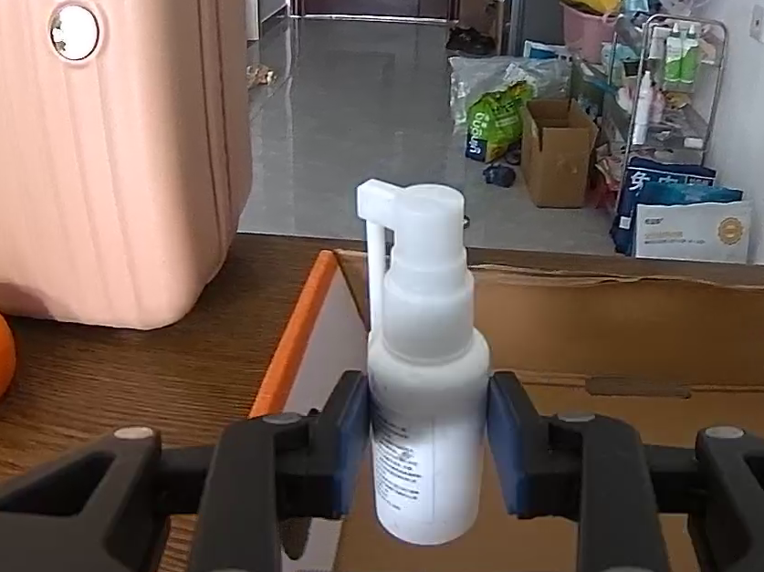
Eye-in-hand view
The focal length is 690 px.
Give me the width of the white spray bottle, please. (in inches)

about 1.0 inches

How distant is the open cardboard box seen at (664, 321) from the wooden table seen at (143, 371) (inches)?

about 10.6 inches

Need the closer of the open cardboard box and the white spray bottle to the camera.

the white spray bottle

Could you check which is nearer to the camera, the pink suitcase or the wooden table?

the pink suitcase

